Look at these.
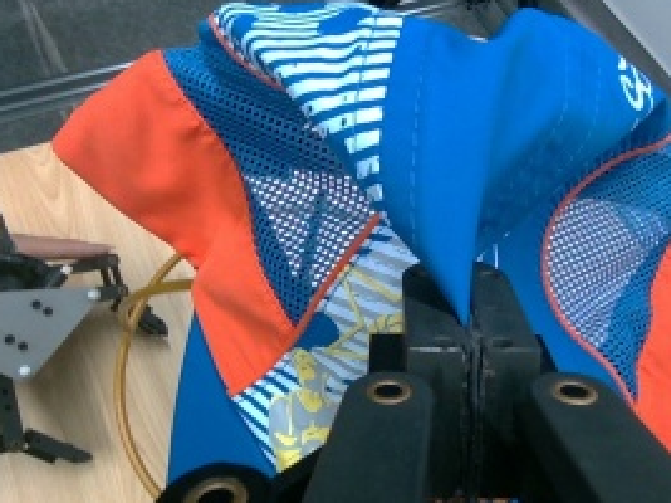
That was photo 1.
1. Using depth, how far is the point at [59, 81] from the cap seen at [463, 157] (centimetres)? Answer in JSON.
{"answer_cm": 142.9}
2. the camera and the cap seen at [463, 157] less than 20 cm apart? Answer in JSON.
{"answer": true}
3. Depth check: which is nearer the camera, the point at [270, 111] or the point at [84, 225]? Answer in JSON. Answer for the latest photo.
{"answer": "point at [270, 111]"}
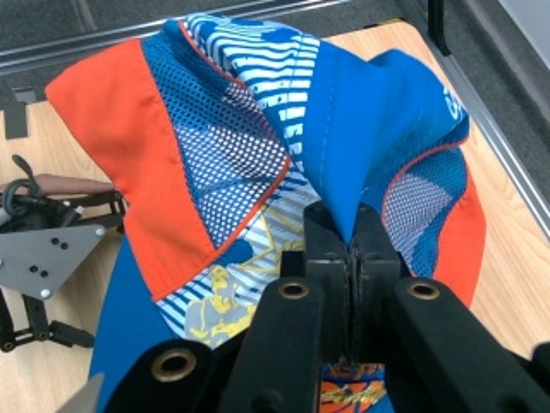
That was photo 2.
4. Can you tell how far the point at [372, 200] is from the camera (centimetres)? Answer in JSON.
{"answer_cm": 13.5}
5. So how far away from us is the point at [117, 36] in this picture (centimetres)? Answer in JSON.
{"answer_cm": 121.7}
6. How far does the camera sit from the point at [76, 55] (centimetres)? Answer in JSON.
{"answer_cm": 120.0}
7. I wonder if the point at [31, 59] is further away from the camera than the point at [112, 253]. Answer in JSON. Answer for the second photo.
{"answer": true}
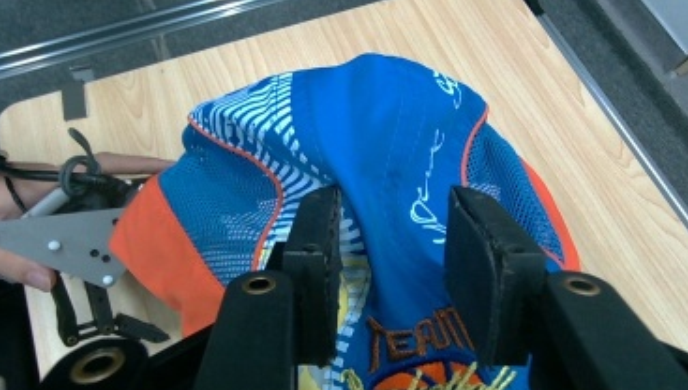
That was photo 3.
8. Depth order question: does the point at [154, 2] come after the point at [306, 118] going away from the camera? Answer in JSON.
{"answer": true}
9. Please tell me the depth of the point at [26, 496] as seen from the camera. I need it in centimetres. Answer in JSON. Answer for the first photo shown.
{"answer_cm": 37.8}
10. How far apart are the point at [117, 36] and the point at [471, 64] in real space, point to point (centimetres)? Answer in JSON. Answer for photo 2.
{"answer_cm": 123.4}
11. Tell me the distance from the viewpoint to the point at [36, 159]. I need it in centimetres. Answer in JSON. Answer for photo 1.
{"answer_cm": 50.3}
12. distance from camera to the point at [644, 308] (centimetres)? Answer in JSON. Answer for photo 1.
{"answer_cm": 13.2}
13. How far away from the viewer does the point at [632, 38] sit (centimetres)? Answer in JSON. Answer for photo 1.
{"answer_cm": 145.5}
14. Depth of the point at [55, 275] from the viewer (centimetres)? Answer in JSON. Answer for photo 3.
{"answer_cm": 27.1}
